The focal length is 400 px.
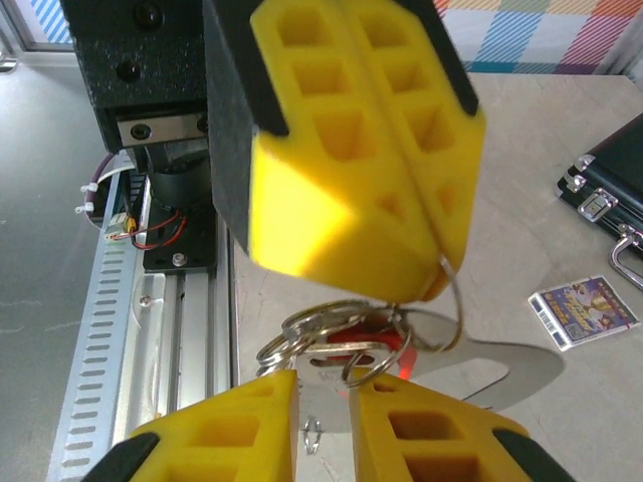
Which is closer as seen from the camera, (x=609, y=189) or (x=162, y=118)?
(x=162, y=118)

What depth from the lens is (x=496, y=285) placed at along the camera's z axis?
0.42m

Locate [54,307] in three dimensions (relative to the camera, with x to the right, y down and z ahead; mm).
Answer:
(-237, 59, 354)

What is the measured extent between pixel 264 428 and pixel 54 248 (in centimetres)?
41.1

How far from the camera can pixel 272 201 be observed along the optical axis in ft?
0.23

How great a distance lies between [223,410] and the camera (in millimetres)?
72

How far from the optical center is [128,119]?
11.1cm

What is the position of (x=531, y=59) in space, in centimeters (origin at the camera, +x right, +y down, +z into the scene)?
(40.1, -34.1, 72.9)

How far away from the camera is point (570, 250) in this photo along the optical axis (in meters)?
0.46

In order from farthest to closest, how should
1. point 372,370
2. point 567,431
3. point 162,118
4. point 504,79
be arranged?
point 504,79
point 567,431
point 162,118
point 372,370

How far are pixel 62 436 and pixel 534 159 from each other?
2.022 ft

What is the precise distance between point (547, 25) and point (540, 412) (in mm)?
653

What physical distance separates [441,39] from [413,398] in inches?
2.95

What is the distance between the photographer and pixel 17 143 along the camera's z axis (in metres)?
0.47

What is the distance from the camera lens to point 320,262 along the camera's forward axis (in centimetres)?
7.4

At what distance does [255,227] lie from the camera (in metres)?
0.08
